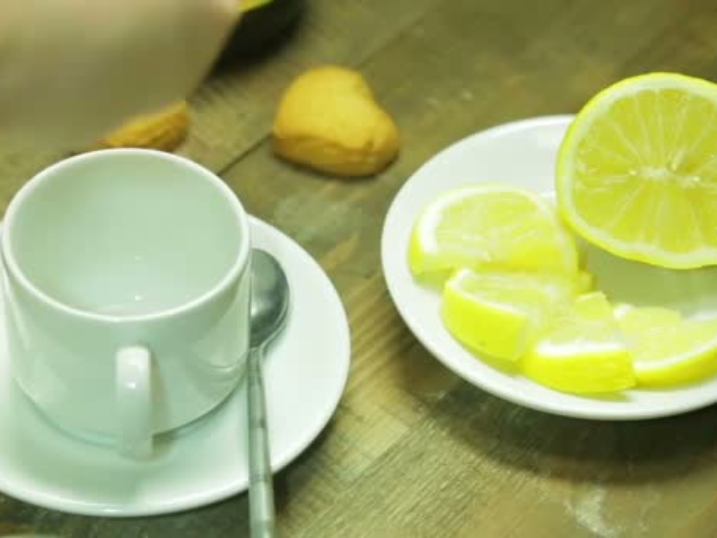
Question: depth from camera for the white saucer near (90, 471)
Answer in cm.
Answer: 58.4 centimetres

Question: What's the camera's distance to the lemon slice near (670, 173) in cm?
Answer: 65.7 centimetres

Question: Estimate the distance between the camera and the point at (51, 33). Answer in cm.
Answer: 47.3 centimetres

